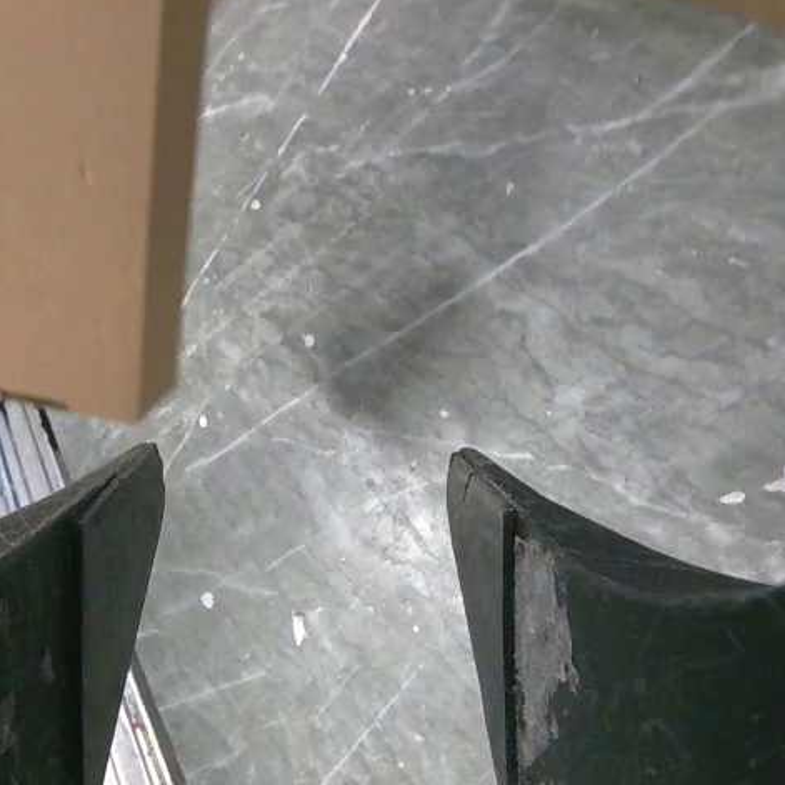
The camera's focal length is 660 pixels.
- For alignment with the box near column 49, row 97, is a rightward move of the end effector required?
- No.
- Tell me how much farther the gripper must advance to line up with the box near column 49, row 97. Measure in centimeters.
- 13.6 centimeters.
